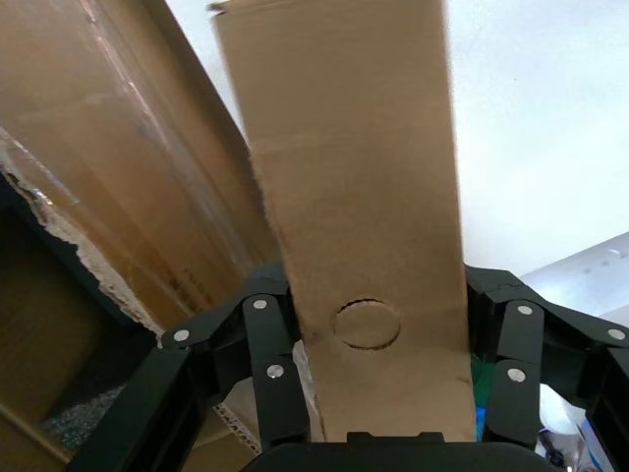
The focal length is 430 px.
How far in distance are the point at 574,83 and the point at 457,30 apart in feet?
0.345

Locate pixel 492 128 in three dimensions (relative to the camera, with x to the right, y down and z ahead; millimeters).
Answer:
(146, -88, 343)

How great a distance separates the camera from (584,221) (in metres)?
0.381

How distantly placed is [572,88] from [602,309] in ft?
2.323

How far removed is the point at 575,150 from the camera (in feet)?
1.152

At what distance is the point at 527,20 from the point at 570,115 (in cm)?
8.6

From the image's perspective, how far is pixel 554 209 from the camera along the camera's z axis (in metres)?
0.377

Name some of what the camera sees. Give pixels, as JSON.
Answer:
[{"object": "large box", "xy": [97, 147]}]

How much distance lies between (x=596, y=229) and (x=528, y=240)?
0.064m

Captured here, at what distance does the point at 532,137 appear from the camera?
1.136 feet

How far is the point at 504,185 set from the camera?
0.366 meters

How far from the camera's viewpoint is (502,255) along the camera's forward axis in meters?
0.397

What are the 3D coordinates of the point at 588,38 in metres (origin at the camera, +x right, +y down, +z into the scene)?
(0.207, -0.149, 0.311)

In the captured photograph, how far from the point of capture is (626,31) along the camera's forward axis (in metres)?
0.309

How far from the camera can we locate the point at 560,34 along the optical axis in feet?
1.018
